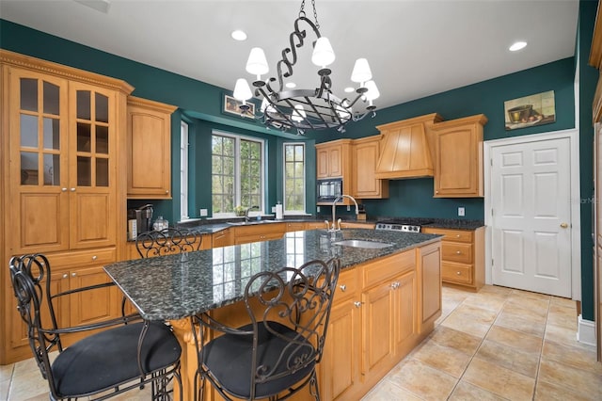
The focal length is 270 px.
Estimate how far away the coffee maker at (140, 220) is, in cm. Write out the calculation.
Edges: (135, 208), (135, 240)
Real size ≈ 35.8 cm
Apparent size = 240 - 208 = 32 px
Depth = focal length · real size / apparent size = 270 · 35.8 / 32 = 302.1 cm
